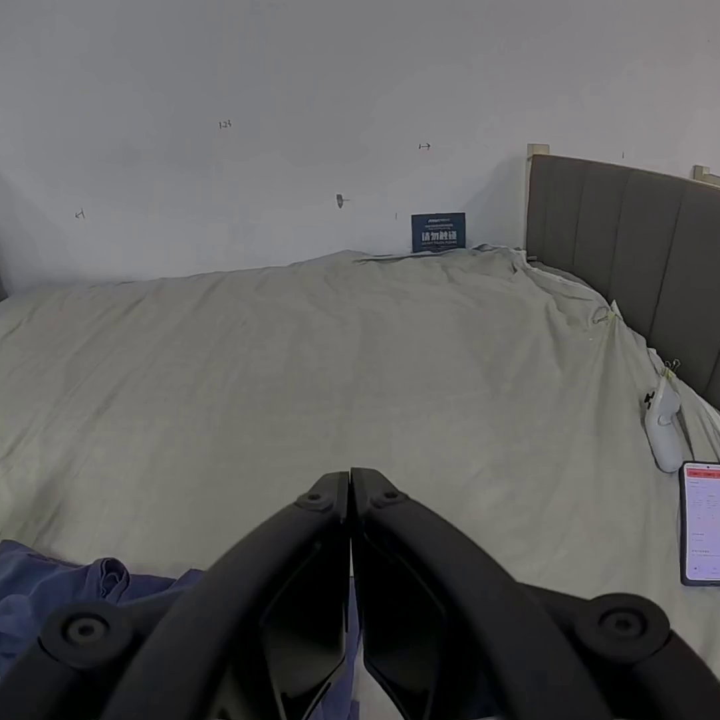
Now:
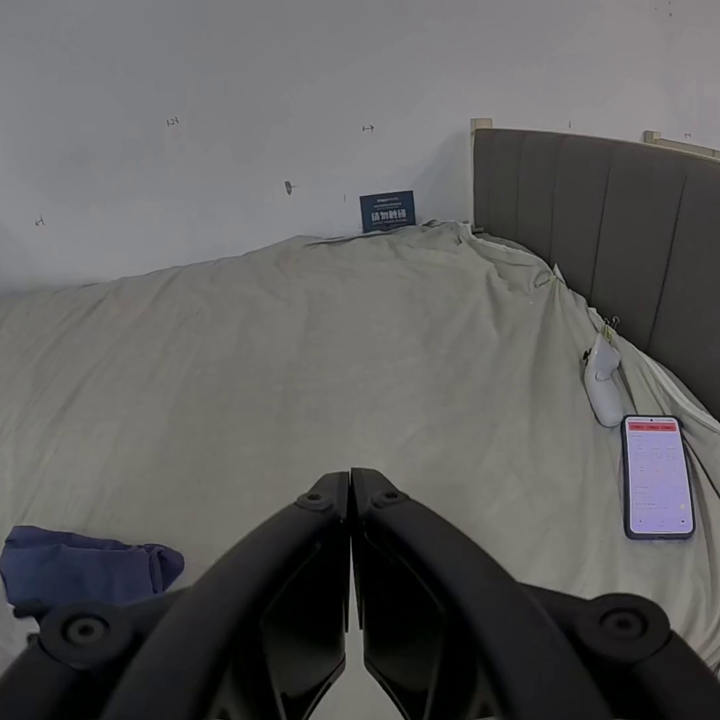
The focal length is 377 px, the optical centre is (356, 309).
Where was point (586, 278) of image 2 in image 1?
[645, 318]
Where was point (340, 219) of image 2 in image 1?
[390, 236]
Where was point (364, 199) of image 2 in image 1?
[415, 218]
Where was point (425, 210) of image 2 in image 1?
[476, 233]
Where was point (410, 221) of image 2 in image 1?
[460, 244]
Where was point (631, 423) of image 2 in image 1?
[689, 469]
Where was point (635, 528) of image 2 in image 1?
[690, 575]
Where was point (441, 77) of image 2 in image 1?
[499, 99]
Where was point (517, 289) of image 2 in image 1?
[576, 324]
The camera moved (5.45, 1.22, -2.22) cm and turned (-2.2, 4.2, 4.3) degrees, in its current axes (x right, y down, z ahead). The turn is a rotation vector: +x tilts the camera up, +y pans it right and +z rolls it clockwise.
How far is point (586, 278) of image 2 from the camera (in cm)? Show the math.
Match in image 1: (645, 318)
Lens distortion: too large to triangulate
Depth by eye ≈ 58.3 cm
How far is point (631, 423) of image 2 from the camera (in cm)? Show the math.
Match in image 1: (689, 469)
Lens distortion: too large to triangulate
Depth by eye ≈ 36.4 cm
